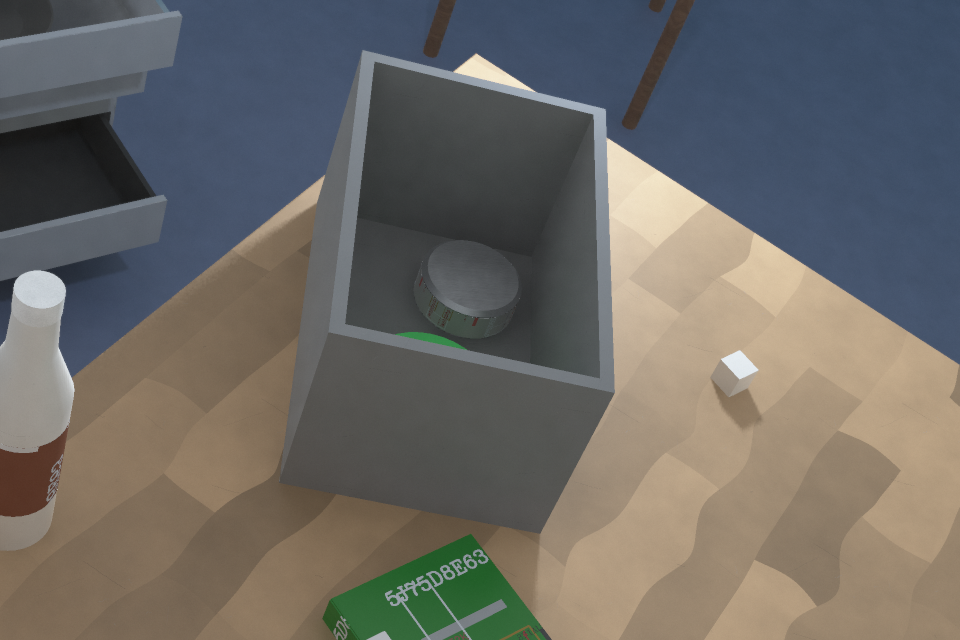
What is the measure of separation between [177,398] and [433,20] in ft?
6.105

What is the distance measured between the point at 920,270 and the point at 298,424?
2087 mm

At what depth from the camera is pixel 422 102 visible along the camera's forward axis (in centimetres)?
137.8

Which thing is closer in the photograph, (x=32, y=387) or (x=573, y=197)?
(x=32, y=387)

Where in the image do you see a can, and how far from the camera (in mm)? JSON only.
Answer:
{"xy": [467, 289], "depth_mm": 1402}

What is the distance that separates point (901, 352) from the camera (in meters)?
1.557

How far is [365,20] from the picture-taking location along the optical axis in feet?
10.239

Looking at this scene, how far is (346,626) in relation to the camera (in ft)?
3.865

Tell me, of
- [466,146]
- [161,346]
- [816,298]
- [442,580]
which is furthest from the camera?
[816,298]

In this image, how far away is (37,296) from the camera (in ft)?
3.349

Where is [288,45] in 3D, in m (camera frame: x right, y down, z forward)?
(-0.332, -0.476, 3.014)

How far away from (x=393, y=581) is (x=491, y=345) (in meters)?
0.272

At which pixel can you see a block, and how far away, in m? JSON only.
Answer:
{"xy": [734, 373], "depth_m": 1.444}

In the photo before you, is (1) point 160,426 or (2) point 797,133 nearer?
(1) point 160,426

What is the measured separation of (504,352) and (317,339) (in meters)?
0.243

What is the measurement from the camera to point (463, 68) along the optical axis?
165.1 centimetres

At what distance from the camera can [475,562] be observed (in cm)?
124.0

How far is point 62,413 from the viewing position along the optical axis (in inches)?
42.71

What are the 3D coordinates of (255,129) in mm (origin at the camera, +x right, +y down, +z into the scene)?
(-368, -312, 2849)
